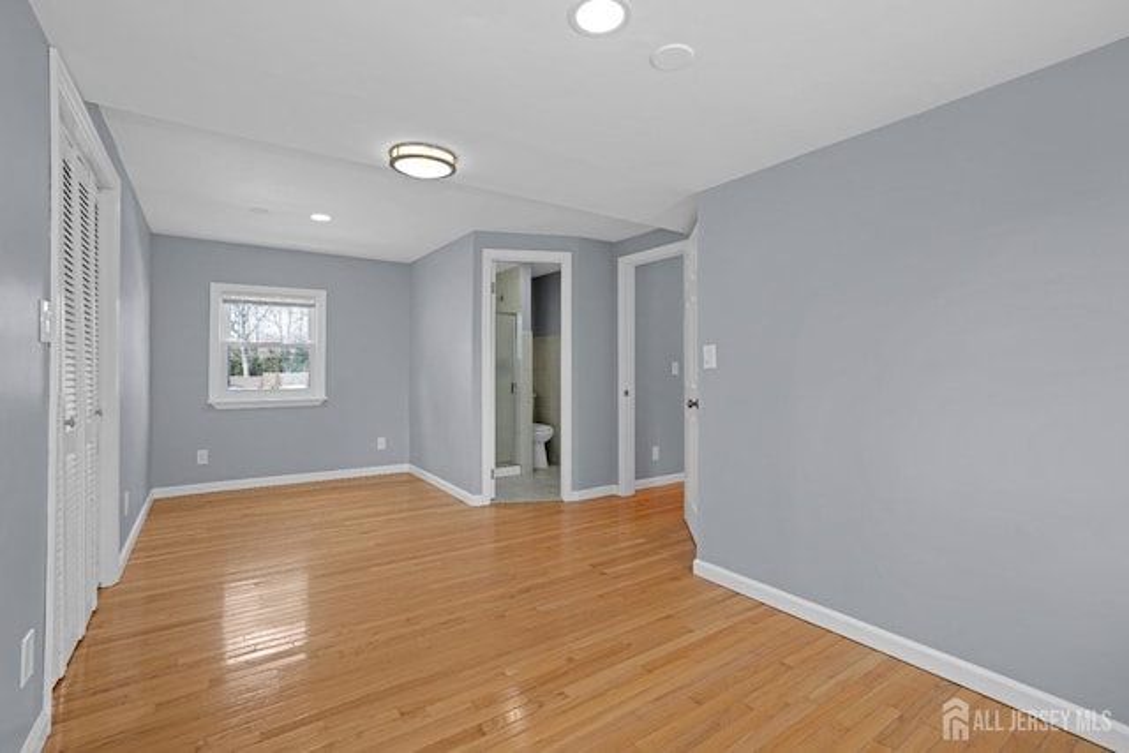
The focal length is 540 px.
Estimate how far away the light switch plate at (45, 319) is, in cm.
166.9
